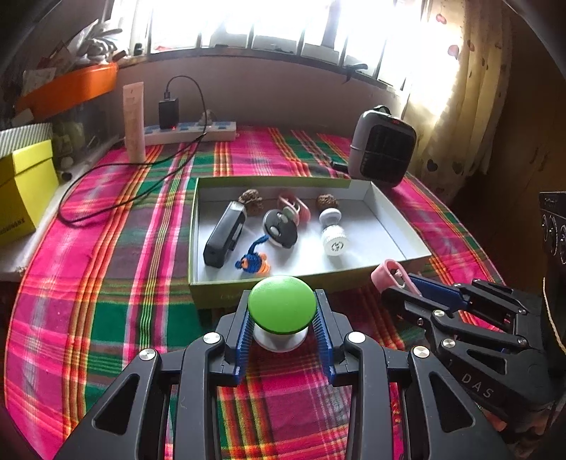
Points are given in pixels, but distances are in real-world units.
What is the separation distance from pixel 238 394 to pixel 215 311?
6.9 cm

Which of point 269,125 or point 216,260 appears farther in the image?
point 269,125

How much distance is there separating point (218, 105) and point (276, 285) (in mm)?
562

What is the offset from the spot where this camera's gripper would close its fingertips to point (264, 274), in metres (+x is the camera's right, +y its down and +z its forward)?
(-0.016, -0.005, 0.062)

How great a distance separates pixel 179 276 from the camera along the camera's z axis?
0.18 m

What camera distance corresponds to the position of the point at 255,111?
523mm

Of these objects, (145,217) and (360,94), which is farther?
(360,94)

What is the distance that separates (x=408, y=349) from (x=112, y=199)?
0.39m

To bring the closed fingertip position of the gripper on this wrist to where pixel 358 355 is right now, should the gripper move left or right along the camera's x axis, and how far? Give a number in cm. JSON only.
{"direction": "right", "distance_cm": 2.8}

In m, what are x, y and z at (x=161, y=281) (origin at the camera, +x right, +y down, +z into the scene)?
(-0.107, 0.036, 0.168)

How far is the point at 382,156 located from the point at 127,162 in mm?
454

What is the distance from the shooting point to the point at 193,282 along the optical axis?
13.4cm

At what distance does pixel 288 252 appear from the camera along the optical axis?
0.22 m

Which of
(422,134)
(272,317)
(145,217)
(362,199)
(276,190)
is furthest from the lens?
(422,134)

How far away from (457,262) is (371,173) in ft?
0.69

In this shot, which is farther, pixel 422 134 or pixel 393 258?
pixel 422 134

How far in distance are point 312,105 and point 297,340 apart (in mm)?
630

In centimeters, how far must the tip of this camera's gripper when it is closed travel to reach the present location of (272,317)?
3.6

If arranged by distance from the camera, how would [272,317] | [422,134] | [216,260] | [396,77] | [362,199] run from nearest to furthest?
1. [272,317]
2. [216,260]
3. [362,199]
4. [396,77]
5. [422,134]

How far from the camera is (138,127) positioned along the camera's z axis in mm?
263

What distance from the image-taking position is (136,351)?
0.12 metres

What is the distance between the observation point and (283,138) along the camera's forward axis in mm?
476

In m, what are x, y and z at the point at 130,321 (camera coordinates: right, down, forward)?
(-0.123, 0.065, 0.136)

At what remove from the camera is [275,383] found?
0.422ft

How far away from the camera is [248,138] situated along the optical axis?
1.429 ft

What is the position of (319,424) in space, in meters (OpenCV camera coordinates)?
(0.025, 0.126, 0.109)

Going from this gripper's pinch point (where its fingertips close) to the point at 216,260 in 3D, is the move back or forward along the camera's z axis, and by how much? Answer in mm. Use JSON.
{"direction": "forward", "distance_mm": 47}
